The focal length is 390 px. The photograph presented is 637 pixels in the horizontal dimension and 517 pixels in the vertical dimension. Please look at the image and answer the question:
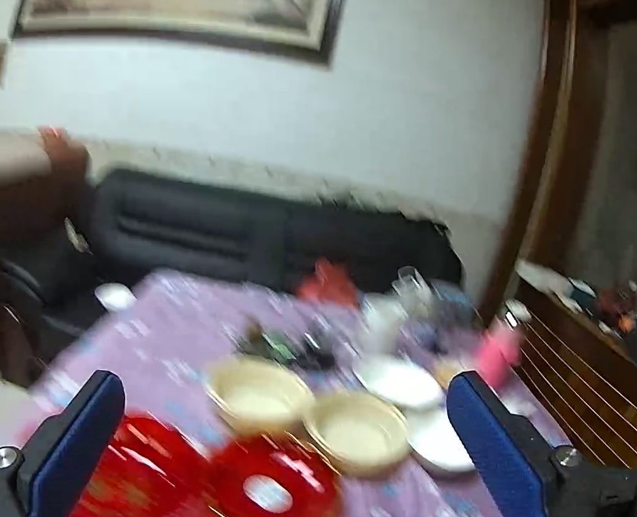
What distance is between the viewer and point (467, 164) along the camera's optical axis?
1995 mm

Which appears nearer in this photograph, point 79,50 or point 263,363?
point 263,363

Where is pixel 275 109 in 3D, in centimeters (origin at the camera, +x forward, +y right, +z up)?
(182.2, -20.9, 75.1)

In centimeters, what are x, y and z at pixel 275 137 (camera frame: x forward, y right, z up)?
(186.4, -20.9, 60.8)

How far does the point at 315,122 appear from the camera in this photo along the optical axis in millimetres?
1860

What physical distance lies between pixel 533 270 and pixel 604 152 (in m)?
0.753

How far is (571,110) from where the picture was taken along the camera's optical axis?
147.9cm

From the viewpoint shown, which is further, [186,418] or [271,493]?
[186,418]

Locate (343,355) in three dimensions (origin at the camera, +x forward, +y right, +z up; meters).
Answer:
(0.740, 0.051, -0.190)

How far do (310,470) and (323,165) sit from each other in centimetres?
168.0

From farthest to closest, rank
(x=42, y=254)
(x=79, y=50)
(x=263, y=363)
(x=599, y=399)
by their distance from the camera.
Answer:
1. (x=79, y=50)
2. (x=42, y=254)
3. (x=599, y=399)
4. (x=263, y=363)

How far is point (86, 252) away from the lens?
1485 mm

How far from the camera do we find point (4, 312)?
1.108m

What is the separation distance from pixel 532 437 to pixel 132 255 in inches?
67.40

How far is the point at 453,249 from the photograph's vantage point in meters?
2.096

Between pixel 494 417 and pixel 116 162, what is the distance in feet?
6.949

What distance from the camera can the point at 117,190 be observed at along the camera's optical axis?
1609mm

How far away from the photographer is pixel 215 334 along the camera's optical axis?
2.298 ft

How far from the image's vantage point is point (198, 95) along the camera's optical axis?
175.7 centimetres

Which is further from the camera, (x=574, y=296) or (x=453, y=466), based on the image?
(x=574, y=296)

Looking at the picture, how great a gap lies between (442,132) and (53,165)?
195.0cm

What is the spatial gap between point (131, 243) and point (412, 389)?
55.32 inches

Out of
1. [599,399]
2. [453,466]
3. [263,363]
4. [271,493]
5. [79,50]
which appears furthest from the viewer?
[79,50]
